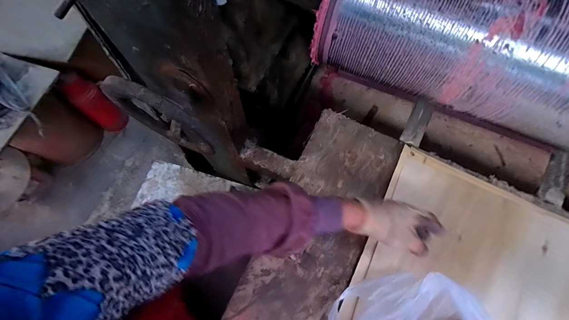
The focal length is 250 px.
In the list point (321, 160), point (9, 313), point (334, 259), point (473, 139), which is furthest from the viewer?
point (473, 139)

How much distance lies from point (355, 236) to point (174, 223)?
35.9 cm

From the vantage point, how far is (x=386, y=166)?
546 millimetres

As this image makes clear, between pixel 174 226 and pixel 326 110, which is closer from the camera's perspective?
pixel 174 226

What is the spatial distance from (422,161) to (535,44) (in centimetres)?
26.9

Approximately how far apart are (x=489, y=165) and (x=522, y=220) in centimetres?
47.3

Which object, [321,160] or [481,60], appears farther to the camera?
[321,160]

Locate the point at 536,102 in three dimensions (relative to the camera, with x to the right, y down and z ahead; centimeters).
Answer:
(34.8, -7.9, 34.9)

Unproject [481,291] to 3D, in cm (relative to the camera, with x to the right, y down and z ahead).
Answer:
(36.4, 24.3, 46.7)

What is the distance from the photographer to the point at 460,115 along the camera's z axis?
0.936 meters

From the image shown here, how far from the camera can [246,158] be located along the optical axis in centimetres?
60.7

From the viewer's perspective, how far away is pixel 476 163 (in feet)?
2.960

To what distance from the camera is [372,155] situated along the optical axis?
21.86 inches

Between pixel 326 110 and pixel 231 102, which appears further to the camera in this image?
pixel 326 110

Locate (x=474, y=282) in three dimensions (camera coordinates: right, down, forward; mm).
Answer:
(357, 230, 475)

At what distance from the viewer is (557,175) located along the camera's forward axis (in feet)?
1.796

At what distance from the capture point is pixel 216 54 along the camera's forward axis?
0.340 metres

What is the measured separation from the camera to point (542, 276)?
1.562ft

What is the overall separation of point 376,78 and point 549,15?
210 millimetres

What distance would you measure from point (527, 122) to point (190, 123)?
484 millimetres

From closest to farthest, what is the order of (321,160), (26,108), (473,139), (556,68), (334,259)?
(556,68)
(334,259)
(321,160)
(473,139)
(26,108)

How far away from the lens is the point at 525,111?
0.365 metres

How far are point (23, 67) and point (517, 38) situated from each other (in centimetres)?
169.8
